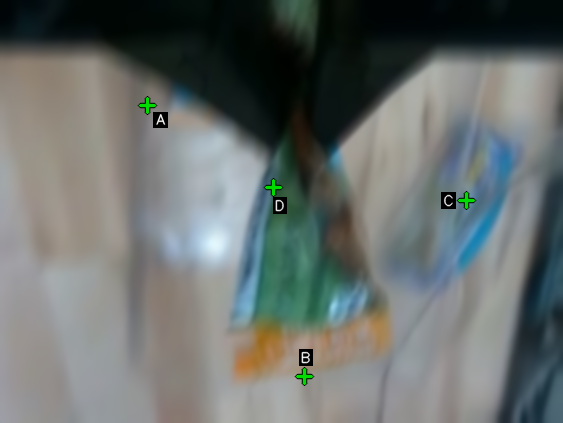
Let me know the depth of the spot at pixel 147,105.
Around 24.7 centimeters

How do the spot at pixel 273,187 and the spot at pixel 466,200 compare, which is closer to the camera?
The spot at pixel 273,187

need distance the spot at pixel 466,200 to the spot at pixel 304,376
Around 18.8 centimeters

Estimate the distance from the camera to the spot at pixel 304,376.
Around 34.6 centimeters

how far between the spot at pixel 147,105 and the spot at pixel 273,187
Around 17.1 centimeters

